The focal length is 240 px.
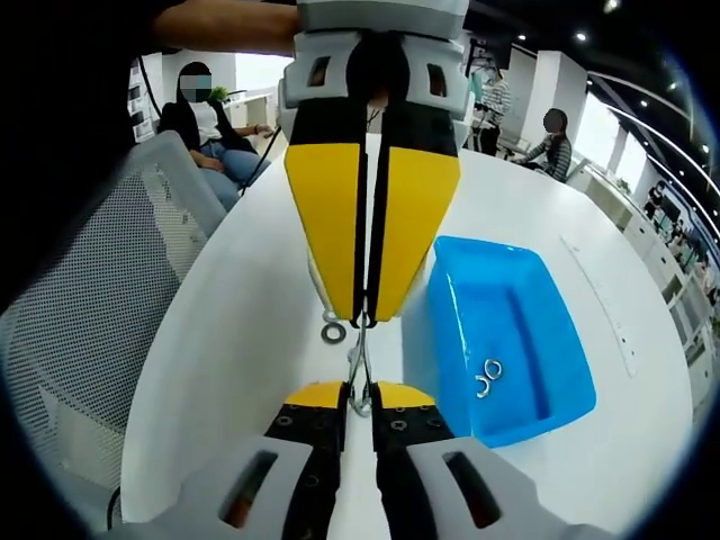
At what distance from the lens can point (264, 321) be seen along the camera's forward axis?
18.8 centimetres

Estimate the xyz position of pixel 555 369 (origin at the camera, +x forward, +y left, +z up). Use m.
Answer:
(0.143, -0.169, -0.083)

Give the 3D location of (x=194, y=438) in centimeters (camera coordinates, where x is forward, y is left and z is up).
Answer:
(10.9, 12.2, -11.9)

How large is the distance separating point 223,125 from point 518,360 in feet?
5.15

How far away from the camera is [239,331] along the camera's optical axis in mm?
178

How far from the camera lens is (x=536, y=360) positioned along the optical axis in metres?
0.17

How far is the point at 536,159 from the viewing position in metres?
1.56

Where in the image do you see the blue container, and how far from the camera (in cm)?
[507,299], 21.9 cm

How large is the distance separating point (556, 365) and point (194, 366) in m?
0.31

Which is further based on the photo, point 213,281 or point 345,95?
point 213,281

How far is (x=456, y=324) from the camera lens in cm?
14.6

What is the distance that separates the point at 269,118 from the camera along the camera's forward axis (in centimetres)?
319.8

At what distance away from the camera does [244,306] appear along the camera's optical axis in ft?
0.64

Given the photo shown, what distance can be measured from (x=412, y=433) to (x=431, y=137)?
0.09 meters

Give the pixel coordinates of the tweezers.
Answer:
[359, 358]

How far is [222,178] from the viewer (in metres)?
0.90

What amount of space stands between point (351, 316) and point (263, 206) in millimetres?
305

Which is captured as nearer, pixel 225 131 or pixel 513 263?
pixel 513 263

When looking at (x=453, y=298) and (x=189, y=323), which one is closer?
(x=453, y=298)
